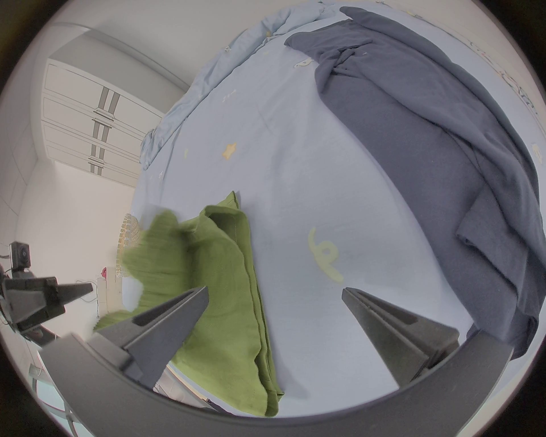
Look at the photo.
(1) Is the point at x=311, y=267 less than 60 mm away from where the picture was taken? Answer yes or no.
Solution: No
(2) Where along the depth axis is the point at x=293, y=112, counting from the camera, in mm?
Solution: Approximately 181 mm
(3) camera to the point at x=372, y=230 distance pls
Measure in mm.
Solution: Approximately 105 mm
